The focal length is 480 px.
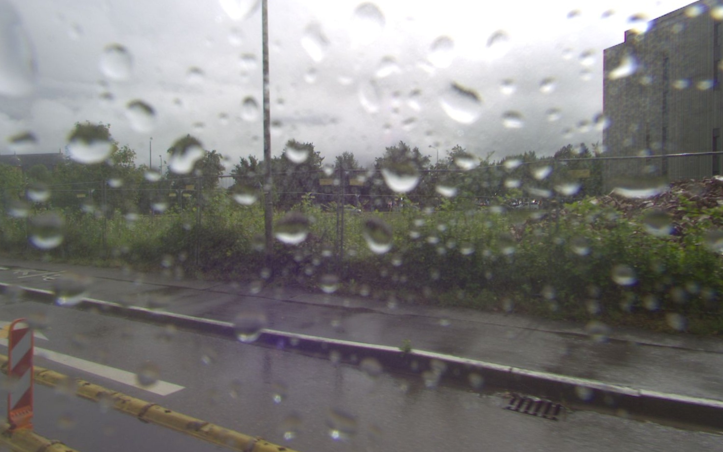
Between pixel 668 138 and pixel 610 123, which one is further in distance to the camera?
pixel 610 123

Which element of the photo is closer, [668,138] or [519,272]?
[519,272]

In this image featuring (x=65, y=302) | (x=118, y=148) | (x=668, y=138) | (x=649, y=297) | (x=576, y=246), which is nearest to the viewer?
(x=649, y=297)

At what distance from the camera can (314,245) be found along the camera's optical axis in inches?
368

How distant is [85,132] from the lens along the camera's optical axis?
73.0 feet

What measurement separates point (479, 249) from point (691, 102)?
6810 centimetres

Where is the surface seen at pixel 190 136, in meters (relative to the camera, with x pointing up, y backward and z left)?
(11.20, -61.54, 22.32)

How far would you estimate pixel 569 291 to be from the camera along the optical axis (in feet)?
22.0

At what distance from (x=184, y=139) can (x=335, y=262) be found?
58.2 m

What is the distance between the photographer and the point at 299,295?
316 inches

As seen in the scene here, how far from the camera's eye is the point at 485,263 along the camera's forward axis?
24.6ft

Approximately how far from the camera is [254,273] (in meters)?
9.38

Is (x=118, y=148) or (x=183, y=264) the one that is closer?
(x=183, y=264)

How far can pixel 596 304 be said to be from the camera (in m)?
6.63

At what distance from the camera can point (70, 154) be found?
22408mm

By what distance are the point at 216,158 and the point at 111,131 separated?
129 feet

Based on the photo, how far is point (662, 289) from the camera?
6278mm

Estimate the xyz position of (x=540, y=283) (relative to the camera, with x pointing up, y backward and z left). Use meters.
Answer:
(-0.80, -7.20, -2.57)

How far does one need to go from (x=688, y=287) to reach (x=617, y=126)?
74.9m

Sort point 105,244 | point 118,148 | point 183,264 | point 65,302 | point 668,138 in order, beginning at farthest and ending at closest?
point 668,138
point 118,148
point 105,244
point 183,264
point 65,302

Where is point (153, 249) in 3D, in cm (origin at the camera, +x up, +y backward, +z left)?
(-53, -1099, 485)

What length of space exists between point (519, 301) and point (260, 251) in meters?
4.85

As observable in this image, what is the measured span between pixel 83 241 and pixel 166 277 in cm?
444
